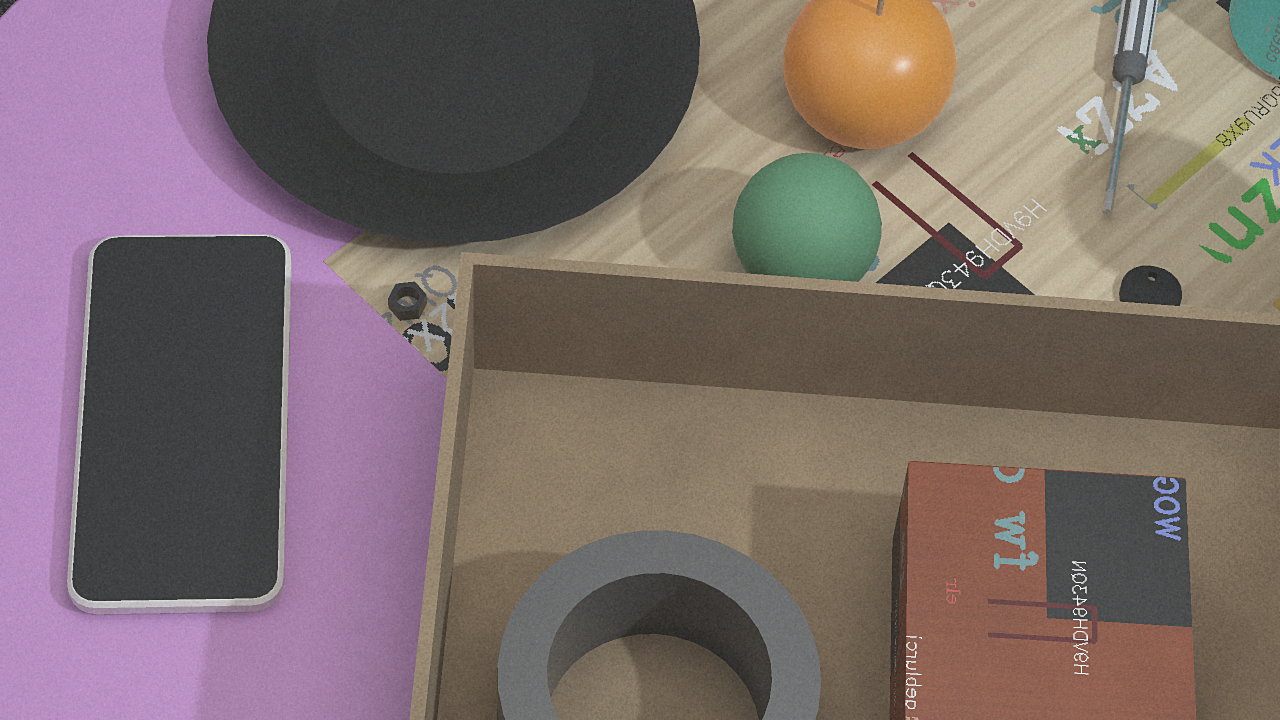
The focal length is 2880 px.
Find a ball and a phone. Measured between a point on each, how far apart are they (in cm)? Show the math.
Ball: pixel (807, 220), depth ≈ 106.8 cm
Phone: pixel (182, 426), depth ≈ 106.2 cm
Difference in the image plane ≈ 24.3 cm
Depth difference = 106.8 − 106.2 = 0.6 cm
Straight-line distance = √(difference in the image plane² + depth difference²) = √(24.3² + 0.6²) = 24.3 cm
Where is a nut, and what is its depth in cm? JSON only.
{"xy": [404, 292], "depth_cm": 110.3}
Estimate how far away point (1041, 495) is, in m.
1.00
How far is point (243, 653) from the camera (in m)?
1.02
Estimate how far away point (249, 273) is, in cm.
109.8
